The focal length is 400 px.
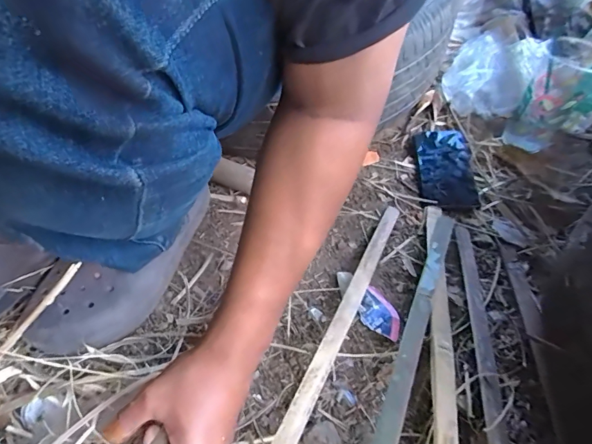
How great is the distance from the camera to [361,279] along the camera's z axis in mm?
461

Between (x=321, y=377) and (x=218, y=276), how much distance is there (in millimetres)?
185

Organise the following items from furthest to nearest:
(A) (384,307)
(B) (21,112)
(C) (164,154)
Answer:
1. (A) (384,307)
2. (C) (164,154)
3. (B) (21,112)

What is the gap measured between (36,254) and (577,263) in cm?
52.7

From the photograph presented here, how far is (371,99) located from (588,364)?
25.0 cm

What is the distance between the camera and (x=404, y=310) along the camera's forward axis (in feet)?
1.51

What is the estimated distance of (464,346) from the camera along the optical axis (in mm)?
429

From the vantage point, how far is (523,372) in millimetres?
417

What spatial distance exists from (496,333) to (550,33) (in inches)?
32.55

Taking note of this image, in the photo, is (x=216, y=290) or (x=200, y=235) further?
(x=200, y=235)

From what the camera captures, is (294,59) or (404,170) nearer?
(294,59)

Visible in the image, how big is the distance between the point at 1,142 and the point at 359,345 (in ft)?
1.27

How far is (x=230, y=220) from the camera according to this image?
1.784 ft

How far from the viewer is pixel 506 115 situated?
0.72 m

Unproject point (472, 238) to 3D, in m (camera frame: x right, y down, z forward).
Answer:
(0.236, 0.022, 0.553)

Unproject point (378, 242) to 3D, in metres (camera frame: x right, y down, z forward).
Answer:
(0.103, 0.026, 0.512)

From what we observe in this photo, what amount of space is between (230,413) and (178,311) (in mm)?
172

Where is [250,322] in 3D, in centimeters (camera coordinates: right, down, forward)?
(-3.5, 7.7, 30.0)

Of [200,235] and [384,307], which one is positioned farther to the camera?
[200,235]

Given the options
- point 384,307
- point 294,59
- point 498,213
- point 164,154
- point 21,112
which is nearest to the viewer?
point 21,112

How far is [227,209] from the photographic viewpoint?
1.837 ft

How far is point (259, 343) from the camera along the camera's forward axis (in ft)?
1.02

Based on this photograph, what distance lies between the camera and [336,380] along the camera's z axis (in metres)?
0.40
